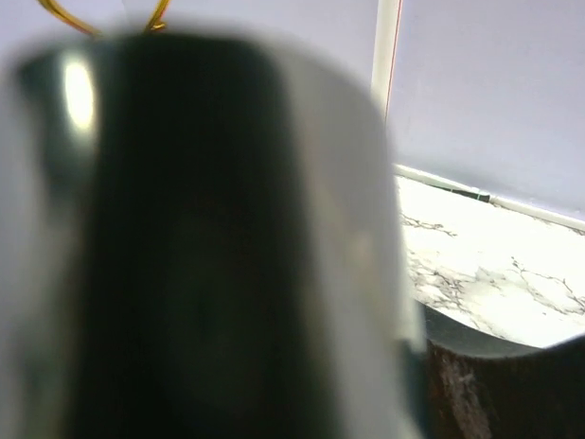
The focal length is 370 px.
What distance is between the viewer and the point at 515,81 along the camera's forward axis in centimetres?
40.4

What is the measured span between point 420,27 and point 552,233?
28.7 cm

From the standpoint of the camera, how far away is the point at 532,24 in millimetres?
363

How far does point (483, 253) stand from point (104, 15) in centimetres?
68.9

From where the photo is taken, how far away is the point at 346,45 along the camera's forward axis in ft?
1.562

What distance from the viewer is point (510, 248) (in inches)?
16.81

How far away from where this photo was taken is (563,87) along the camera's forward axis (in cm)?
38.3

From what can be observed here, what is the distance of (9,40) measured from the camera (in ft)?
1.720

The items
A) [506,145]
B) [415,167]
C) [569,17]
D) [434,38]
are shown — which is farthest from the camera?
[415,167]

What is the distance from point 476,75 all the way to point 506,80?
0.106 feet

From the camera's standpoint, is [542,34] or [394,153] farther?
[394,153]

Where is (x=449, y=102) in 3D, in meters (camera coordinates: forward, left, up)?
(0.459, -0.194, 0.145)

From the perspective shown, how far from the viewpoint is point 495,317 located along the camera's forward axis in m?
0.368

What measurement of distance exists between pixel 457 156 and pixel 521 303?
21.2 cm

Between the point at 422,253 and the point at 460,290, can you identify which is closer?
the point at 460,290

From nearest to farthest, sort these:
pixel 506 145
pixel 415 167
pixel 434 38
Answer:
1. pixel 434 38
2. pixel 506 145
3. pixel 415 167

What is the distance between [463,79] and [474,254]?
0.671ft

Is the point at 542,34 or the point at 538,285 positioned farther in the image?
the point at 538,285

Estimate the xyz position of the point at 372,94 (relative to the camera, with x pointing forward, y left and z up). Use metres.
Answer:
(0.484, -0.104, 0.163)

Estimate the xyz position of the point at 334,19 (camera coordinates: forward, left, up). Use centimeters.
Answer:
(46.3, -5.3, 25.0)

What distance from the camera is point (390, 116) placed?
1.687 feet

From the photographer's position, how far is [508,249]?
42.7cm

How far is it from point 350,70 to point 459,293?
313mm
